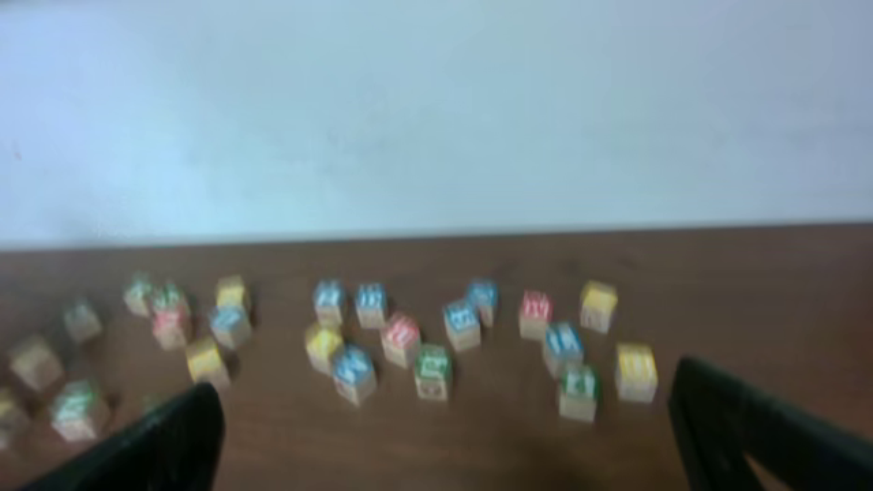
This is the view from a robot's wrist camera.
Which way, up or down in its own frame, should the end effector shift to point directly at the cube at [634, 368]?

down

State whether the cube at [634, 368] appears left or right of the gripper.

right

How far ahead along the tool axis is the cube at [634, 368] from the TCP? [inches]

about 9.6 in

